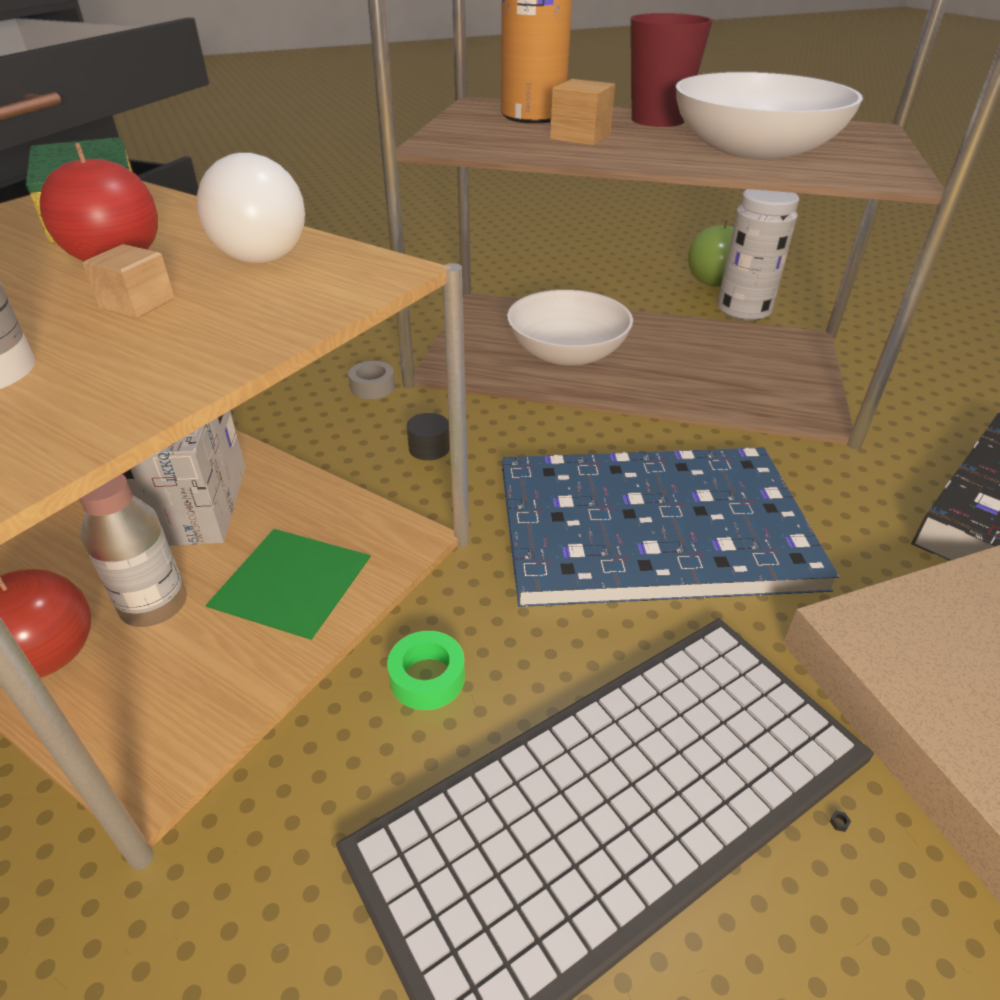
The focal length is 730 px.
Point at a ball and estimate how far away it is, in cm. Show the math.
Location: (250, 208)
Edge pixels: (197, 208), (303, 208)
Span in pixels = 303 - 197 = 106 px
True span ≈ 6.0 cm
Depth = focal length · true span / span in pixels = 730 · 6.0 / 106 = 41.3 cm
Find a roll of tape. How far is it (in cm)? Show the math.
Location: (371, 373)
Edge pixels: (349, 380), (393, 380)
Span in pixels = 393 - 349 = 44 px
True span ≈ 4.6 cm
Depth = focal length · true span / span in pixels = 730 · 4.6 / 44 = 76.3 cm
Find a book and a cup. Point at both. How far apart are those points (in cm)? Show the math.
Book: at (657, 528), depth ≈ 60.3 cm
Cup: at (663, 63), depth ≈ 68.6 cm
Gap in the image plane ≈ 43.2 cm
Depth gap = 68.6 - 60.3 = 8.3 cm
Distance = √(gap in the image plane² + depth gap²) = √(43.2² + 8.3²) = 44.0 cm
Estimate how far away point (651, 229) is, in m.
1.166
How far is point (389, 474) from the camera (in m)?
0.682
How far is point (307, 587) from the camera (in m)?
0.559
